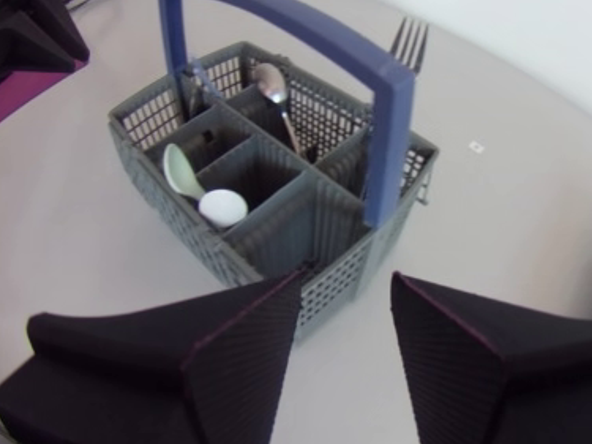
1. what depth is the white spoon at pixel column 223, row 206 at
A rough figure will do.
About 19 centimetres from the camera.
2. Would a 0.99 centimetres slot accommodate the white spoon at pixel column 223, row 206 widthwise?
nope
